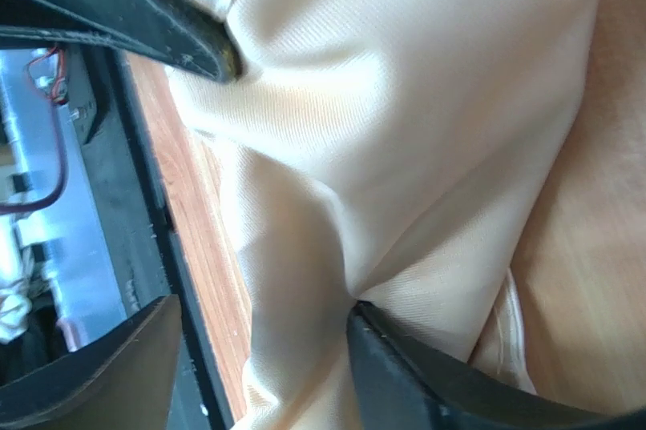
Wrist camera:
The cloth @ column 388, row 126 is located 0.08 metres from the end effector's fingertips.
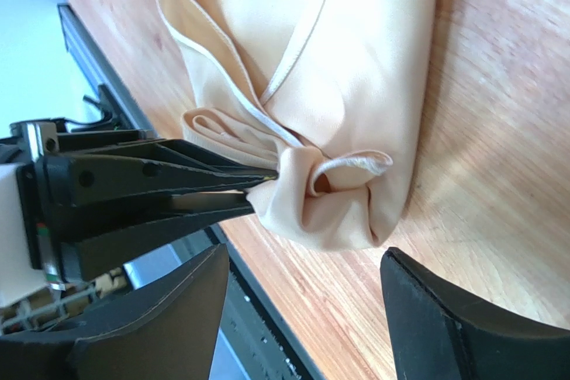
The cloth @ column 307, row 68 is located 0.10 metres from the end effector's fingertips.
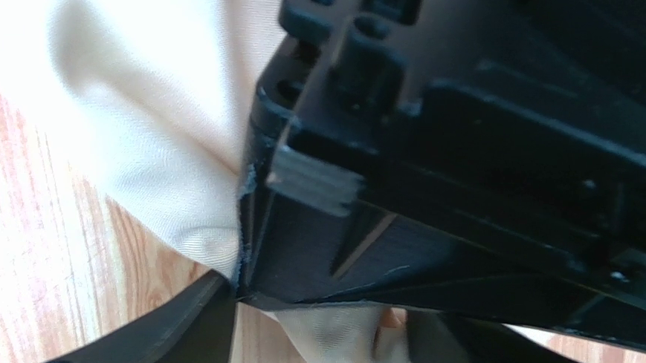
The cloth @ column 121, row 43 is located 0.09 metres from the end effector's fingertips.
